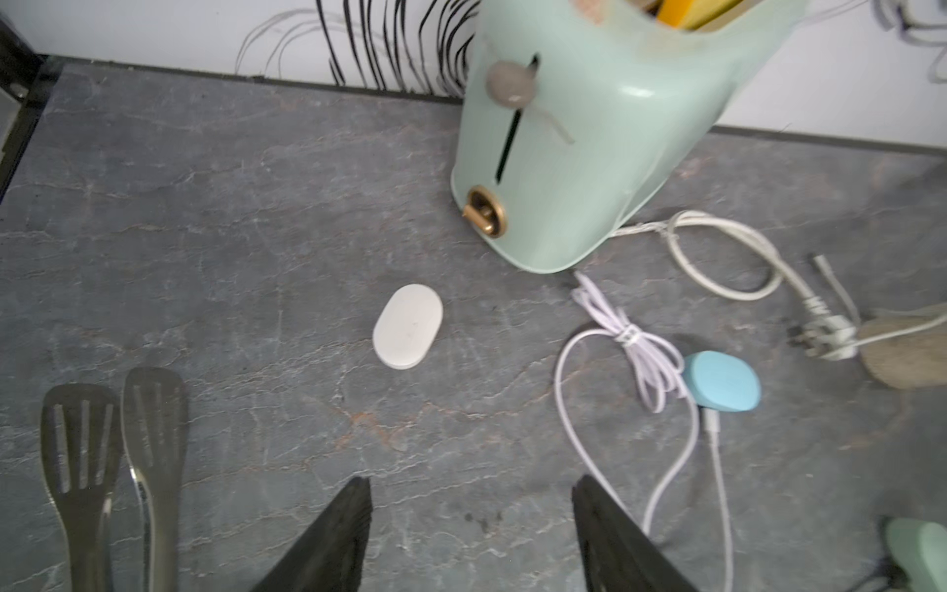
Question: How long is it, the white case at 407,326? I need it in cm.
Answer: Somewhere around 6.1 cm.

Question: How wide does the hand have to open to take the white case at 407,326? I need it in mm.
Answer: Somewhere near 42 mm.

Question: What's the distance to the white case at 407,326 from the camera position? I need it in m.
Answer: 0.236 m, roughly.

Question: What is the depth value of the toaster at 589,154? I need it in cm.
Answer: 17.1 cm from the camera.

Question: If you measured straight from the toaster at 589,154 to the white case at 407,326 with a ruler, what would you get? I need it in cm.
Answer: Just about 15.3 cm.

